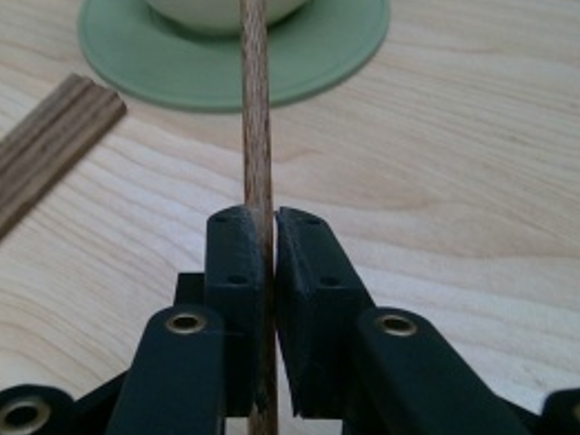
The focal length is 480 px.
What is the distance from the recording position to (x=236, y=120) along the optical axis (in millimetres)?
207

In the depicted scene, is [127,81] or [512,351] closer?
[512,351]

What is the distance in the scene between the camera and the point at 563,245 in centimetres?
17.9

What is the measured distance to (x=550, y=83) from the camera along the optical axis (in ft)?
0.750

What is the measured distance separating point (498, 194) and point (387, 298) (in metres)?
0.063

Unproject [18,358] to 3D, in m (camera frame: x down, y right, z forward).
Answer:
(0.045, -0.087, 0.142)

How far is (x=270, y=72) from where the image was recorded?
0.721 ft

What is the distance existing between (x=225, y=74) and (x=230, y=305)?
16.2 centimetres

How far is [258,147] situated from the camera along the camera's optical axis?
11.5 centimetres

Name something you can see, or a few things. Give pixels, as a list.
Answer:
- wooden stick (254, 100)

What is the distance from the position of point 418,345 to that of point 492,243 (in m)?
0.119

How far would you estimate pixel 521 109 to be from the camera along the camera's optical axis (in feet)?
0.714

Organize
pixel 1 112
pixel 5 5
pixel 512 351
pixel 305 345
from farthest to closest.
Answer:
pixel 5 5 > pixel 1 112 > pixel 512 351 > pixel 305 345

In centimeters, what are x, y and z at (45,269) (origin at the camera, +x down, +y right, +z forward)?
(1.8, -8.7, 16.1)

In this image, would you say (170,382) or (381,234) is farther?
(381,234)

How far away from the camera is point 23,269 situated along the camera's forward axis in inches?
6.31

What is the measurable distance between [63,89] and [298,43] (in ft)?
0.365

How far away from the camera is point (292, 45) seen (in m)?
0.231
